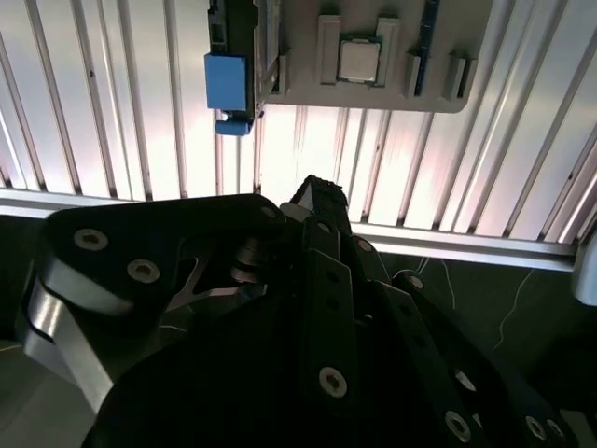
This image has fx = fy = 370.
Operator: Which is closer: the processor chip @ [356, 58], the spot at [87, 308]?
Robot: spot at [87, 308]
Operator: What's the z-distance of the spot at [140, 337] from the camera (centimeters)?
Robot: 7.2
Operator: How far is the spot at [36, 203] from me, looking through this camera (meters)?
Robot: 0.419
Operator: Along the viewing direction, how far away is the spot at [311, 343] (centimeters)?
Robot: 7.0
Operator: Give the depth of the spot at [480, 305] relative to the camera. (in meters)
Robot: 1.558
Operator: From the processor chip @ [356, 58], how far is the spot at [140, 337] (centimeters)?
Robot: 29.7
